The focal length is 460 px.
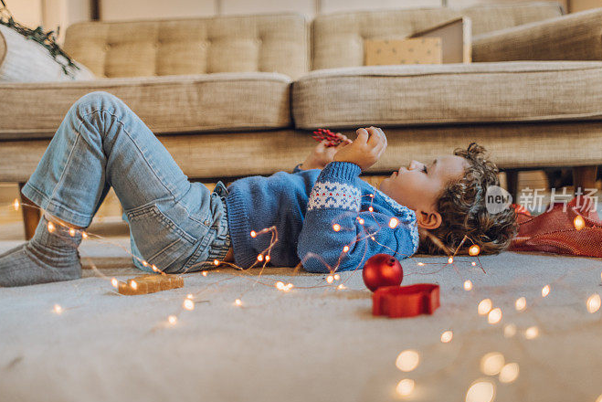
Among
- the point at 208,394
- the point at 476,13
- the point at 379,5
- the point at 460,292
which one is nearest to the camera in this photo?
the point at 208,394

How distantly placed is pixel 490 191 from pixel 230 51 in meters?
1.68

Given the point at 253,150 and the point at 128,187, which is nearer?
the point at 128,187

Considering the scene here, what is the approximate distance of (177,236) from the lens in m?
0.88

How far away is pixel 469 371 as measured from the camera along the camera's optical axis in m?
0.42

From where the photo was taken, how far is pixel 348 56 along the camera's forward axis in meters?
2.22

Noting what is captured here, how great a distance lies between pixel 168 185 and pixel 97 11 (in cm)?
313

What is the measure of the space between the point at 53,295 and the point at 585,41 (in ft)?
5.56

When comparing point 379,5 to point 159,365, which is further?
point 379,5

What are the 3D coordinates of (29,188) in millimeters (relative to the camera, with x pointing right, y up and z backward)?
(-492, 23, -867)

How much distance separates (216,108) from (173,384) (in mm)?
1077

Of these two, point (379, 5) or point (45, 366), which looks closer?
point (45, 366)

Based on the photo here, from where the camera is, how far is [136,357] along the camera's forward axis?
0.48m

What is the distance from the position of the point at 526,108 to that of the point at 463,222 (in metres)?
0.59

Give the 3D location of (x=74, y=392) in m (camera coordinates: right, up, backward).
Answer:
(-0.20, -0.17, -0.42)

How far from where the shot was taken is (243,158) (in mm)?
1434

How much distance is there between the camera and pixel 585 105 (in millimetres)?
1326

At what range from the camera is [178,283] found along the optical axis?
0.81 m

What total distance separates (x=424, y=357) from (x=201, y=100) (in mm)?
1128

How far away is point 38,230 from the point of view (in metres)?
0.87

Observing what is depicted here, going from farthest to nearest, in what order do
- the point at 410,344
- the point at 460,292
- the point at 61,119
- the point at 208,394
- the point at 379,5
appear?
the point at 379,5 > the point at 61,119 > the point at 460,292 > the point at 410,344 > the point at 208,394

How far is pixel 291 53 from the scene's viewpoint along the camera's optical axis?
2.24 metres

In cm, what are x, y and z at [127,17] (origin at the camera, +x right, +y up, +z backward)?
(-125, 133, -342)
